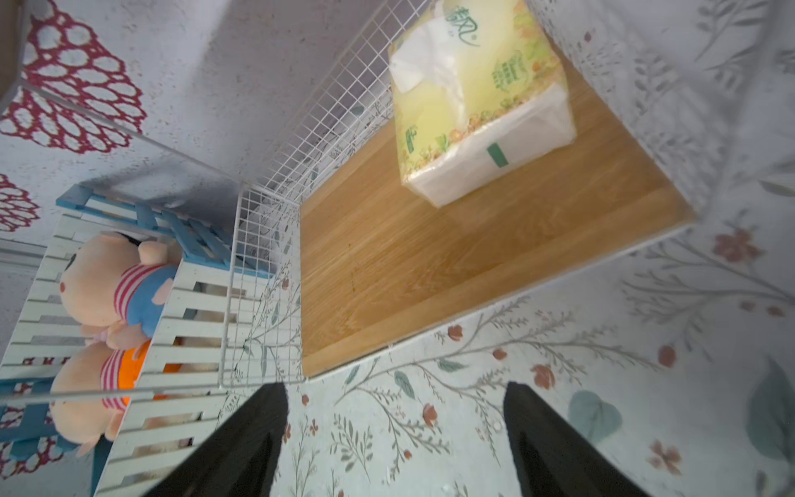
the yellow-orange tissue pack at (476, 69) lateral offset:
Right: 0.043 meters.
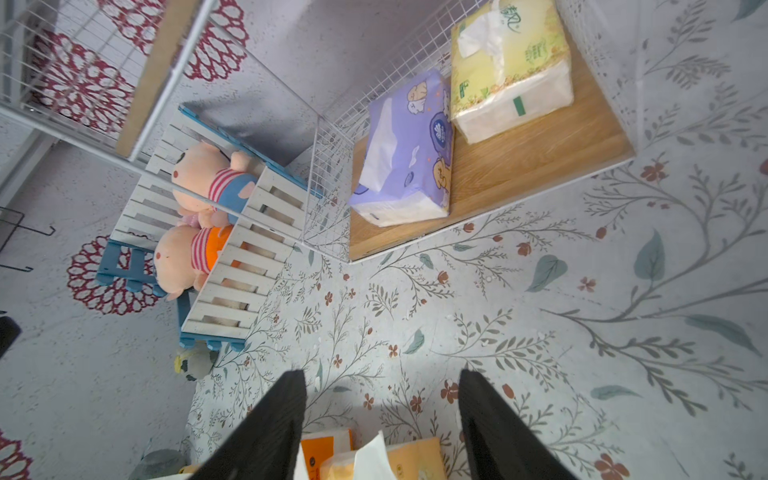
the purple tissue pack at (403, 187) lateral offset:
Right: 0.019 meters.
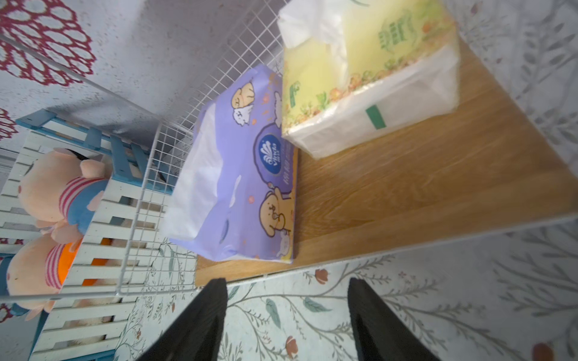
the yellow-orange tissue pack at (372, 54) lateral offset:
Right: 0.042 meters.
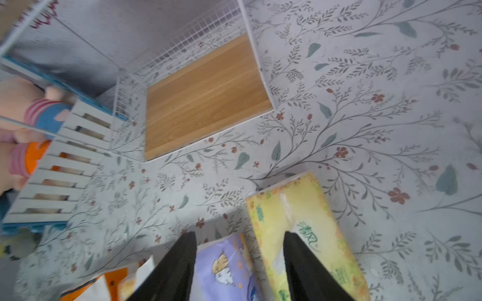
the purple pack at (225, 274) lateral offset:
Left: 0.018 meters.
